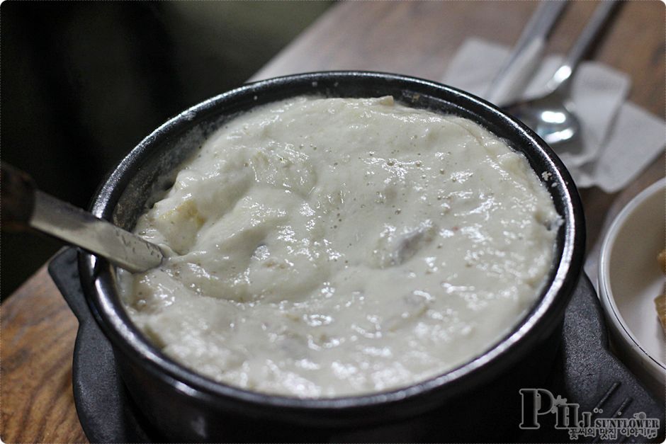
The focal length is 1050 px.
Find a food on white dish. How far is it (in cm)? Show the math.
Pixel: (341, 249)
Edges: (121, 281), (557, 217)
Span in pixels = √((557 - 121)² + (281 - 217)²) = 441 px
Physical span ≈ 15.5 cm
Depth = focal length · physical span / span in pixels = 1050 · 15.5 / 441 = 36.9 cm
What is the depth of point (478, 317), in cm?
34.2
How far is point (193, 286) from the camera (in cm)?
36.9
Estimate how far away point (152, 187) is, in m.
0.41
